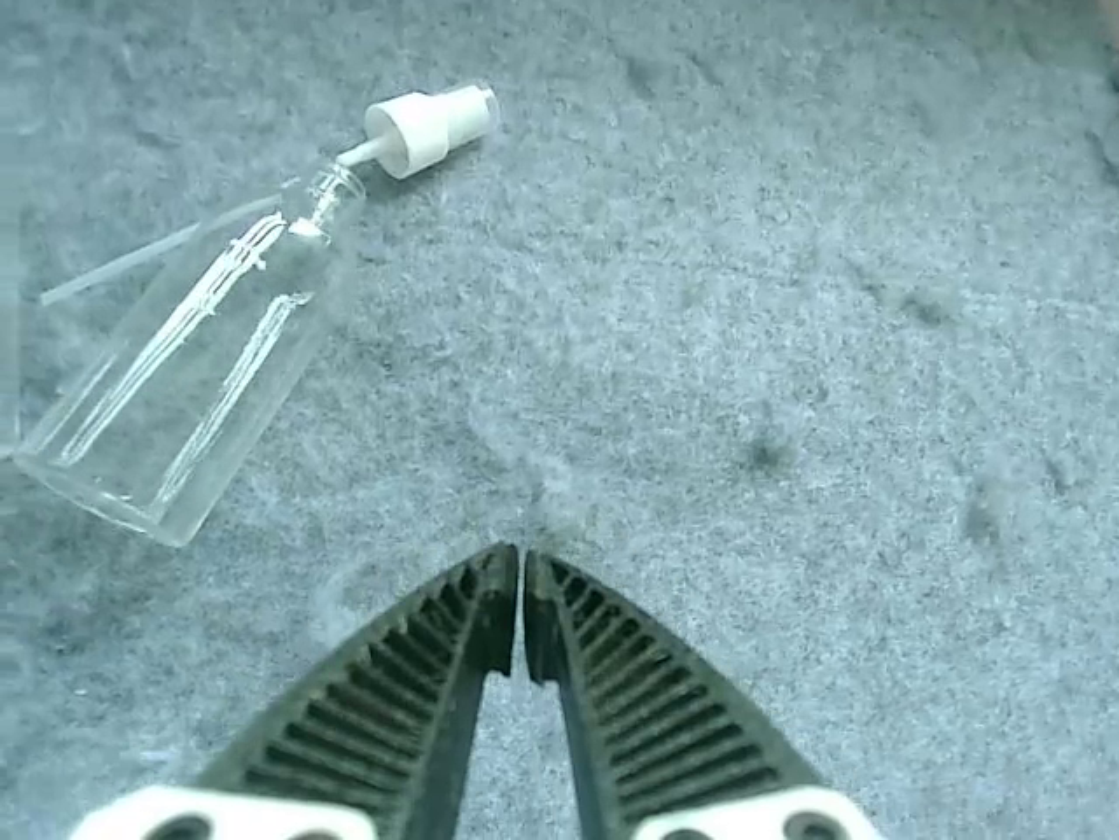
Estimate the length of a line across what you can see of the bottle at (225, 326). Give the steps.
True size ≈ 14.4 cm
Endpoints: (93, 510), (390, 100)
Size in pixels = √((390 − 93)² + (510 − 100)²) = 506 px
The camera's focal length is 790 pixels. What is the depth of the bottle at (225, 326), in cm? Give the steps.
Distance from the camera = focal length × true size / size in pixels = 790 × 14.4 / 506 = 22.5 cm
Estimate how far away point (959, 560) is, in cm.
29.7
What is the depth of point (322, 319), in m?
0.236
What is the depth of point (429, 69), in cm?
27.7
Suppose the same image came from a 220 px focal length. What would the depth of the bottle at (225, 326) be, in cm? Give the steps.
Distance from the camera = focal length × true size / size in pixels = 220 × 14.4 / 506 = 6.3 cm
